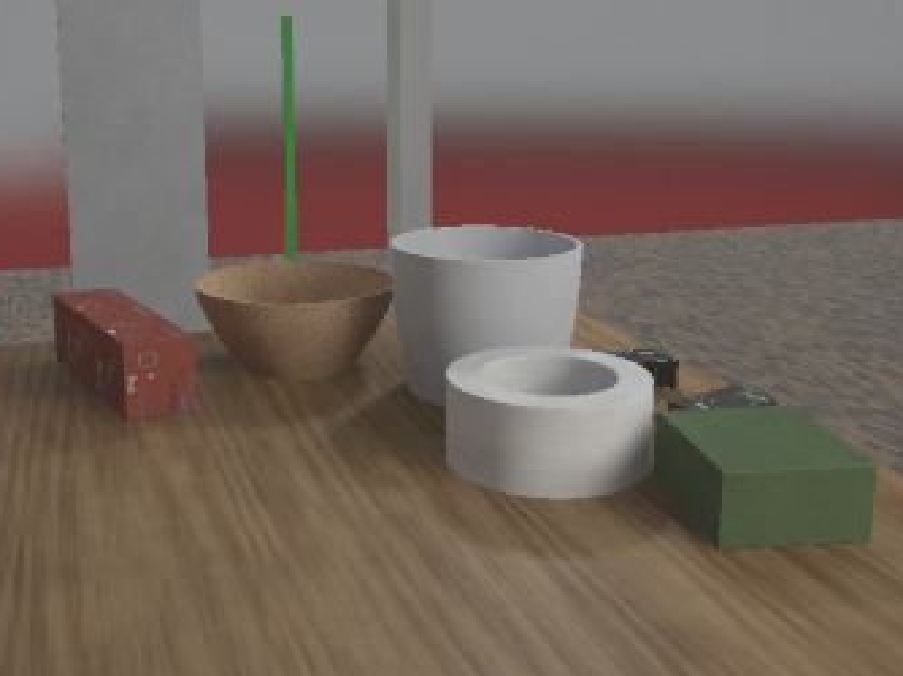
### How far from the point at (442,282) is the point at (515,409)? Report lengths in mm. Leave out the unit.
133

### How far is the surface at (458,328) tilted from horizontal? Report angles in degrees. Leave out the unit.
83

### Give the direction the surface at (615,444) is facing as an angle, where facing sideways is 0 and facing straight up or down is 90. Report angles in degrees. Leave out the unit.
0

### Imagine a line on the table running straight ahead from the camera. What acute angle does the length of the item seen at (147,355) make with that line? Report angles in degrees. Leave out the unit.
35

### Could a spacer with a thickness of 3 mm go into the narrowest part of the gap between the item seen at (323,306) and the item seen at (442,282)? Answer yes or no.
yes

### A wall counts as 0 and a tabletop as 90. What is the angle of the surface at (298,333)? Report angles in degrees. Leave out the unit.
26

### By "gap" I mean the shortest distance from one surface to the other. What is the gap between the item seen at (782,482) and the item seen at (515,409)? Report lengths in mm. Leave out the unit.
5

